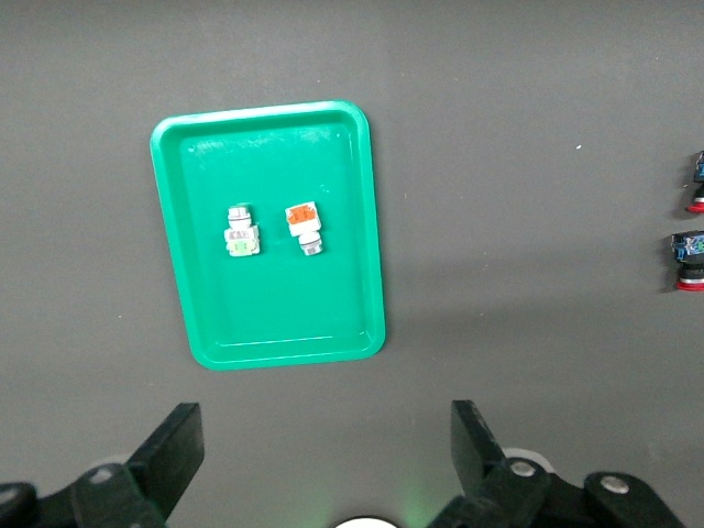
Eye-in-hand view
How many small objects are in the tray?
Two

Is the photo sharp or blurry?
The photo is fairly sharp, with the tray and the items in it clearly visible.

Please say if the green tray at pixel column 274, row 312 is on the left or right of the tool. Use a full sentence.
In the photo, the green tray at pixel column 274, row 312 is found to the left of the gripper.

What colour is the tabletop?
Grey

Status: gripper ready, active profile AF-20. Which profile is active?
AF-20

Let me know the depth of the green tray at pixel column 274, row 312. In centimetres, please. Use a full sentence.
The z-distance from the camera to the green tray at pixel column 274, row 312 is 58.7cm.

